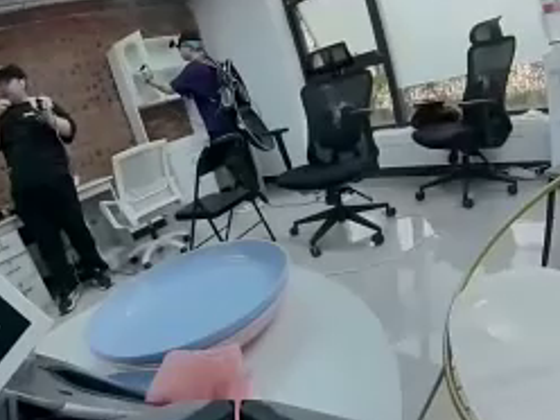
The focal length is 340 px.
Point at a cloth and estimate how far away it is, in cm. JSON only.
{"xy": [195, 373], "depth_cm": 21.0}
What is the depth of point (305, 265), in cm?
181.8
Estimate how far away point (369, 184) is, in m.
2.755
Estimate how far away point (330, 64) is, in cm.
206.4
